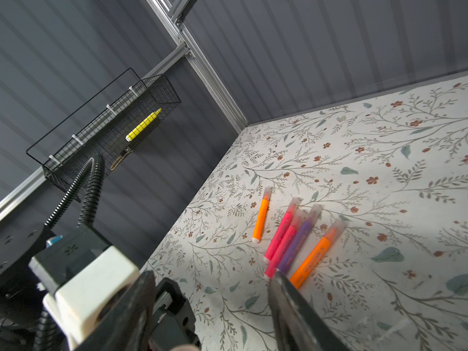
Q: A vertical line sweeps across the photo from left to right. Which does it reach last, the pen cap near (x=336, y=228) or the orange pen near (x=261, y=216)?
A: the pen cap
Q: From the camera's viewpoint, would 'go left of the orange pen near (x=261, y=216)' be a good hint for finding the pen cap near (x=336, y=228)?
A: no
